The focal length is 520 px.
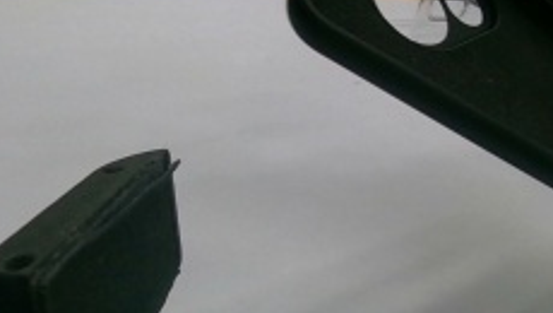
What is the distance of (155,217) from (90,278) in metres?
0.016

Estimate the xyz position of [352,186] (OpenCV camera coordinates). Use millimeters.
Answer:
(42, 16, 283)

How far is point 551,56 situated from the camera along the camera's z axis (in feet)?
0.567

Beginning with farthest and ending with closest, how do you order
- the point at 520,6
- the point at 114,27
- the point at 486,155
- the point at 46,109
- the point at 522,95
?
the point at 114,27 > the point at 486,155 > the point at 46,109 > the point at 520,6 > the point at 522,95

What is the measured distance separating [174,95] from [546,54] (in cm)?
21.6

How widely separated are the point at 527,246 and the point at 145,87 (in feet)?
0.780

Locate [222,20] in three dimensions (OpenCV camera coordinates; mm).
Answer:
(-42, -110, 432)

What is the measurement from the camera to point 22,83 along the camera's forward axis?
11.90 inches

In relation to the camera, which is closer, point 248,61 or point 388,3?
point 248,61

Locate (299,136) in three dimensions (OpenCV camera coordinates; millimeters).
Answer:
(15, -12, 315)

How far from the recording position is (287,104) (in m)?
0.342

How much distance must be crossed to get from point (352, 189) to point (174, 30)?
0.647 feet

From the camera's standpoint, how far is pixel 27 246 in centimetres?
6.8

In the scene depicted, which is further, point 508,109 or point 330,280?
point 330,280

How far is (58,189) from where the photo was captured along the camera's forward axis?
242 mm

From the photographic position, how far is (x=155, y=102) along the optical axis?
0.313 meters

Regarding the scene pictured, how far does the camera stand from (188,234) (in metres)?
0.233

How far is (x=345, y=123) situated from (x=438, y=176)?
69 mm

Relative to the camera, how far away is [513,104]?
0.478 feet

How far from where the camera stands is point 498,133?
0.134 m

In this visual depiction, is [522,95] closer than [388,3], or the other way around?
[522,95]

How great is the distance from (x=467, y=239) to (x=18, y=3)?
33.1cm

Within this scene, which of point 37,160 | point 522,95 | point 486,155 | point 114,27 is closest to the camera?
point 522,95
